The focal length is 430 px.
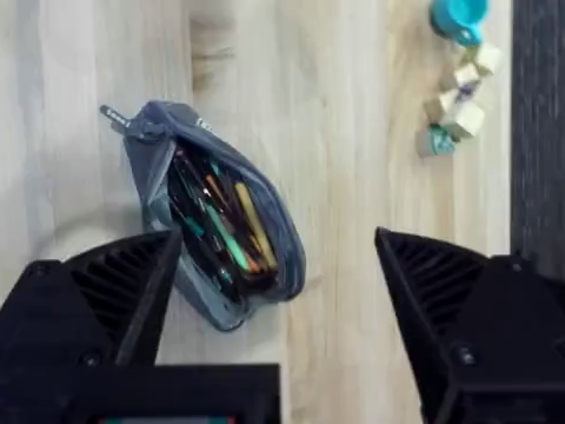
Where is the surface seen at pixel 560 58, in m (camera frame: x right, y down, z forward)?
(1.074, -0.594, 1.674)

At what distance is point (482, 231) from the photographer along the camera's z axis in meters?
0.56

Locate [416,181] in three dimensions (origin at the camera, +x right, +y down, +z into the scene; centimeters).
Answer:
(16.2, -3.7, 52.5)

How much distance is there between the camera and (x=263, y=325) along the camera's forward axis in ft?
1.57

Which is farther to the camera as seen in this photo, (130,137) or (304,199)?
(304,199)

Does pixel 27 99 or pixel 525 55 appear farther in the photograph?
pixel 525 55

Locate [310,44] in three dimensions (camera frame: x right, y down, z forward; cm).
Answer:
(3.0, -18.5, 47.2)

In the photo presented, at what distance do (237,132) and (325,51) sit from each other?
13.7 cm

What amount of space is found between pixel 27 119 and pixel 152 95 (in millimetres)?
116

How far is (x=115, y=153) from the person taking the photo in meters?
0.42

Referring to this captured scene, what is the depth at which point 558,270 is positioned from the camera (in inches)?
67.97

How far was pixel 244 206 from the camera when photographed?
1.393 ft

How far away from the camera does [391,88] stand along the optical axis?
50.6 cm

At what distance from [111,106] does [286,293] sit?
0.25 metres

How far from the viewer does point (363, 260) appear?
1.675ft

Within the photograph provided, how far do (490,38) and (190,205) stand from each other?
1.400ft

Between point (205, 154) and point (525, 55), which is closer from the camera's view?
point (205, 154)

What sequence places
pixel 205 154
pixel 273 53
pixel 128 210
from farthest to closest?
pixel 273 53, pixel 128 210, pixel 205 154

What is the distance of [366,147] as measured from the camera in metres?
0.50

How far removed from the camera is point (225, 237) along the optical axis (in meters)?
0.42

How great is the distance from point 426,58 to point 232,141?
25.9 cm

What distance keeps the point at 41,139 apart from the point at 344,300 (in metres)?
0.36

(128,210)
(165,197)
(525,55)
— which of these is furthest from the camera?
(525,55)
